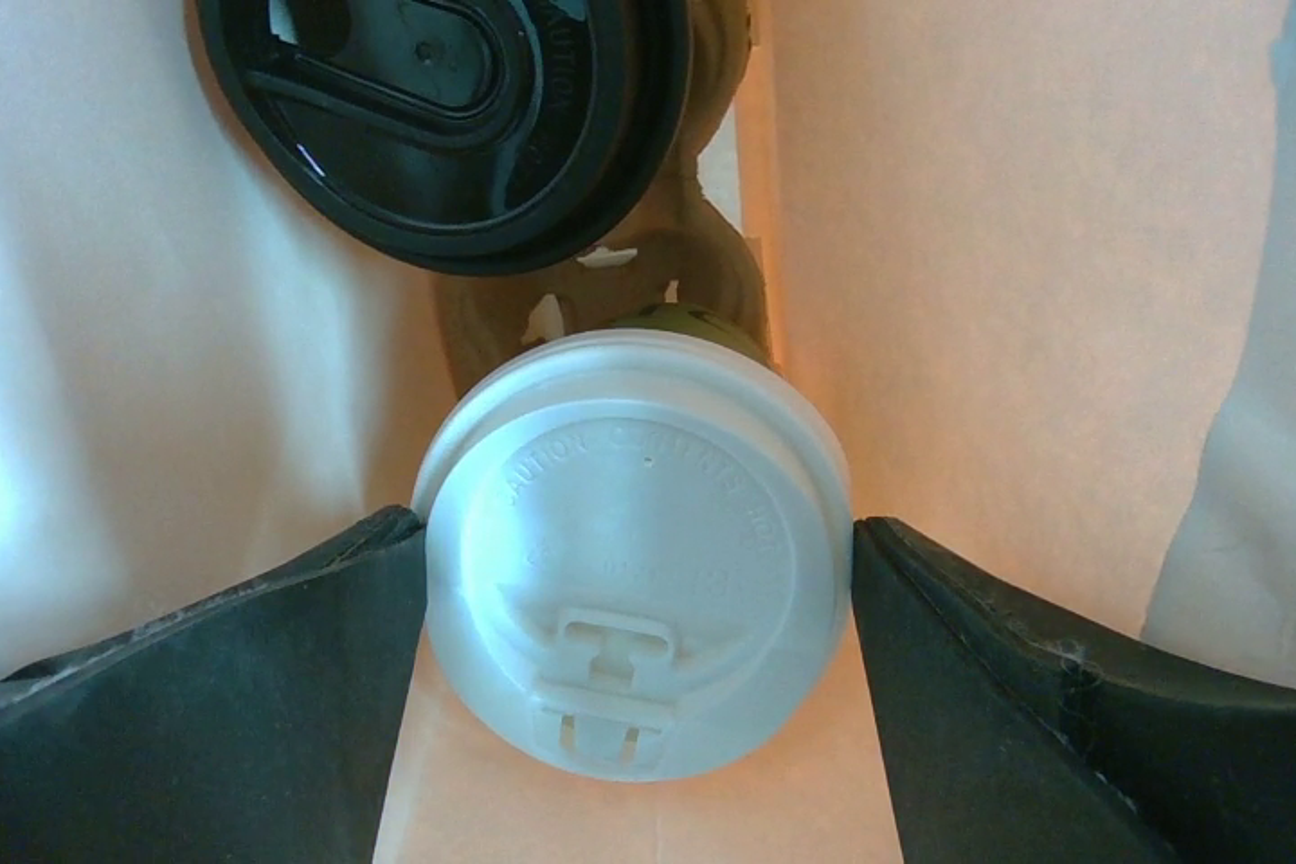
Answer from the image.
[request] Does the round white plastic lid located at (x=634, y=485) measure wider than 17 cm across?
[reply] No.
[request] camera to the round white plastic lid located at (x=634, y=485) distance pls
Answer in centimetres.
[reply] Somewhere near 13.5 cm.
